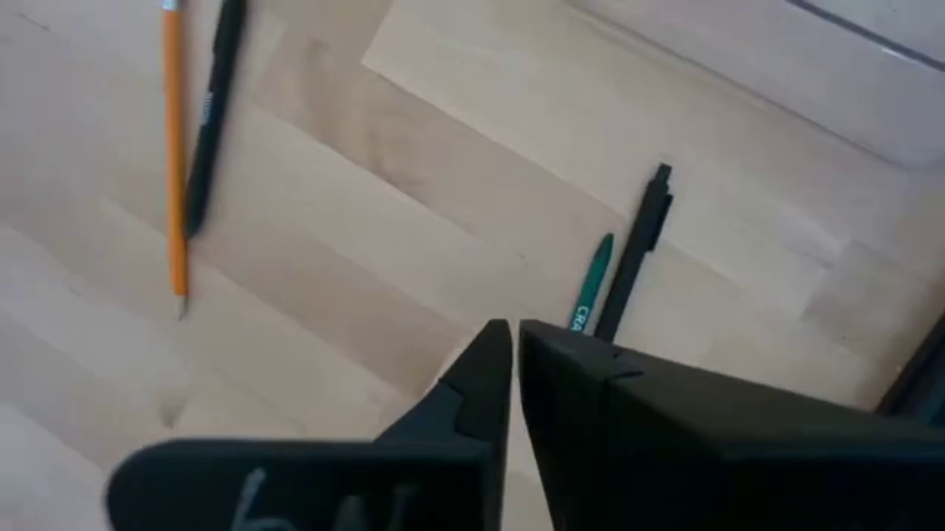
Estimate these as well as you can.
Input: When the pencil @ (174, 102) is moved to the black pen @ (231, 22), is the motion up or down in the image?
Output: Up.
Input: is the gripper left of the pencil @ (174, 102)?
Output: No.
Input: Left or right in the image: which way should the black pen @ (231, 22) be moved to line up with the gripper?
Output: Right.
